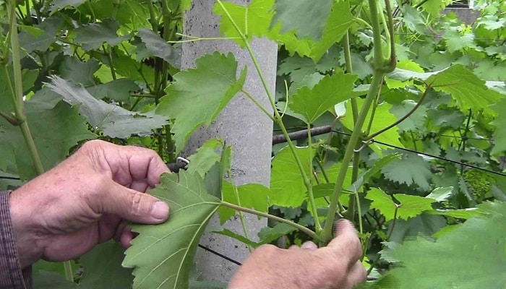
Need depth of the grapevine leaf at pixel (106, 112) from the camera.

95.0 cm.

